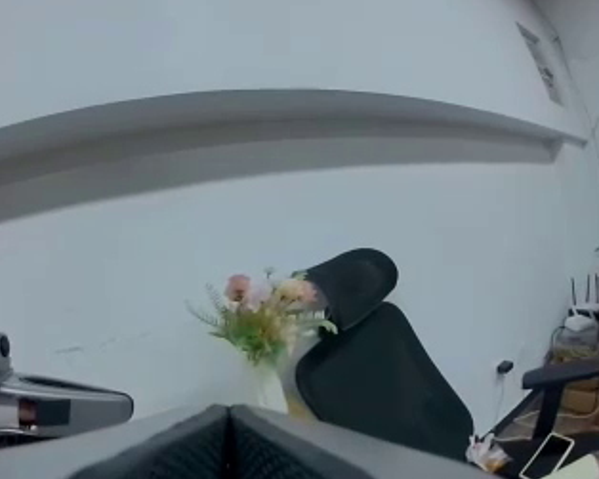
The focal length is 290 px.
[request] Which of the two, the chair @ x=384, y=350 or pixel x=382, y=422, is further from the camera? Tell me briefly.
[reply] Looks like the chair @ x=384, y=350.
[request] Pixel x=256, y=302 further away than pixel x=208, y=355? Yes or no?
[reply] no
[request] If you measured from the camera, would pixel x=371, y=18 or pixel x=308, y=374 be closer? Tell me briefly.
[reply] I'd say pixel x=308, y=374.
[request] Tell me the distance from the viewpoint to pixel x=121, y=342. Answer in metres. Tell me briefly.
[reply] About 0.574 metres.
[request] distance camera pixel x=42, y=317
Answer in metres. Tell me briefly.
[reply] That's 0.493 metres.
